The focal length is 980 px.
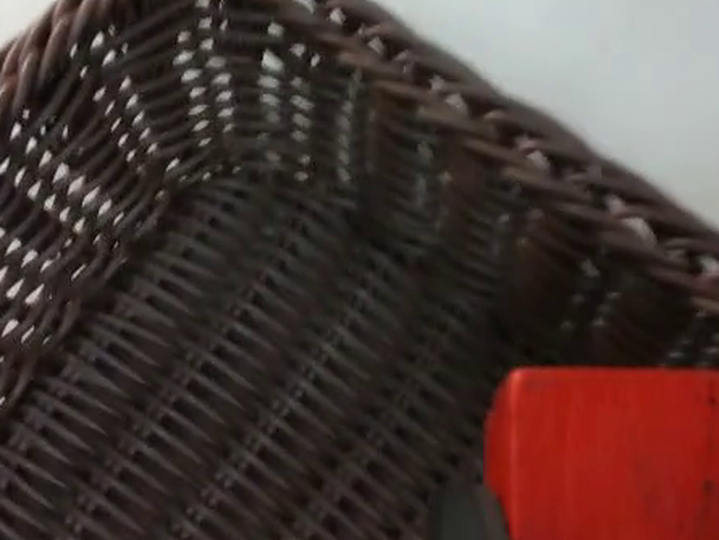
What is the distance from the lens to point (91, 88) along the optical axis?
0.23m

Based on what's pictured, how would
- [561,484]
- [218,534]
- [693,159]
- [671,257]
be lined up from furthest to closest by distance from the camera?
[693,159] > [218,534] > [671,257] > [561,484]

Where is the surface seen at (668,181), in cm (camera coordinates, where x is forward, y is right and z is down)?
(27.0, 8.3, -2.4)

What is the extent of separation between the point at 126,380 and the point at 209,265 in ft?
0.12

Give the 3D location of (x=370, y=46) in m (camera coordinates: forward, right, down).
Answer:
(0.221, 0.002, -0.050)

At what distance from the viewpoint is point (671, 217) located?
0.20m

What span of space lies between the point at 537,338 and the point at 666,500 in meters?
0.15

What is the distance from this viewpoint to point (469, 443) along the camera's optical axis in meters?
0.24

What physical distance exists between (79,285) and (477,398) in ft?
0.35

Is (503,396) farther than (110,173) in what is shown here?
No

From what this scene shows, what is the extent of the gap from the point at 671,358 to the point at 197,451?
0.379ft

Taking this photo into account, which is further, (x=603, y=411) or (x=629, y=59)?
(x=629, y=59)

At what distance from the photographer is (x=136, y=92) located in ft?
0.80

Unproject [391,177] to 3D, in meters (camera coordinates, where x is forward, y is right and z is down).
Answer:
(0.241, 0.008, -0.023)

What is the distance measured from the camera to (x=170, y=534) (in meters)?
0.24

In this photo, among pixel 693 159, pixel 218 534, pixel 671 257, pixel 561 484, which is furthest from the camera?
pixel 693 159

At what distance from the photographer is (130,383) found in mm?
252

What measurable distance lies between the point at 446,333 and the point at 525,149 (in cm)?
6.1

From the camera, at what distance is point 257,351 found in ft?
0.83

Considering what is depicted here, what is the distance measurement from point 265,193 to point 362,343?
49mm

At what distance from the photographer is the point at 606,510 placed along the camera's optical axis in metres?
0.10

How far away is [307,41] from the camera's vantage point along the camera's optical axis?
226mm

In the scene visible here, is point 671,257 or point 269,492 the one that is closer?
point 671,257
